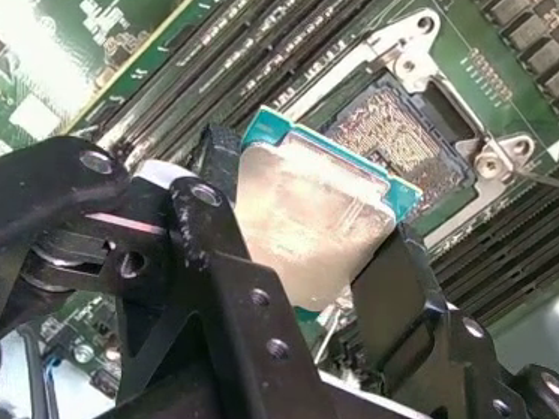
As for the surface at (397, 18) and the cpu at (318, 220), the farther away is the surface at (397, 18).
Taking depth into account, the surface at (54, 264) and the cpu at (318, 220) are seven centimetres apart.
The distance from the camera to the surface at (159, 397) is seven centimetres.
